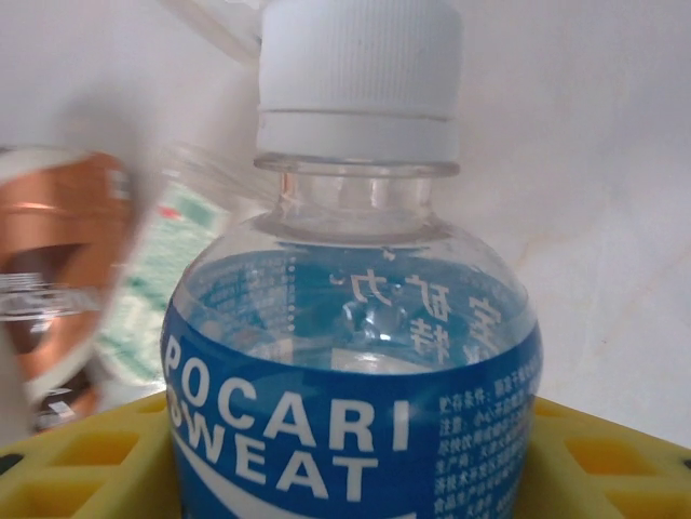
extra camera distance point x=683, y=112 compared to the blue-labelled plastic bottle at x=351, y=433: 11 centimetres
point x=306, y=76 depth estimate: 6 centimetres
point x=306, y=271 to point x=306, y=76 dist: 3 centimetres
d(point x=411, y=198, the blue-labelled plastic bottle at x=351, y=433): 4 centimetres
